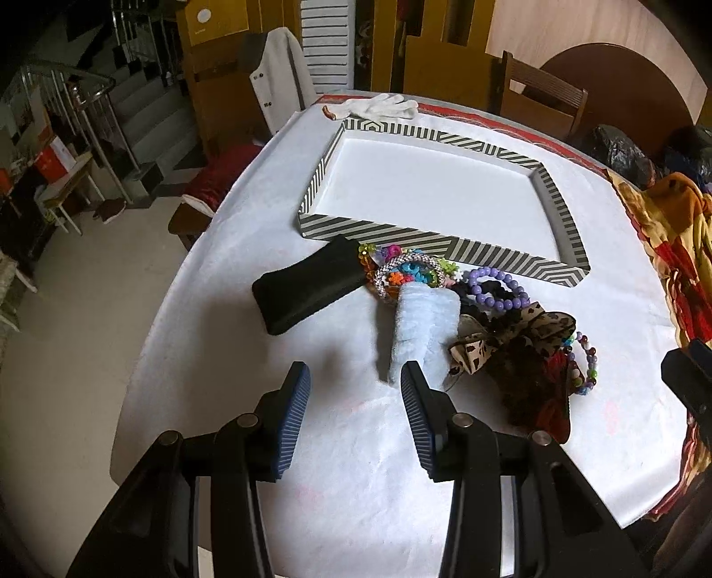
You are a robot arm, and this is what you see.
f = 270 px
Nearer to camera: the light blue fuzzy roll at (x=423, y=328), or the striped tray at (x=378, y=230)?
The light blue fuzzy roll

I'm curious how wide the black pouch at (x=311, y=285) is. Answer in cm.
4.6 cm

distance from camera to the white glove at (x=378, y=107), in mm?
444 mm

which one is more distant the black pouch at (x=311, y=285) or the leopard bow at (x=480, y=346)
The black pouch

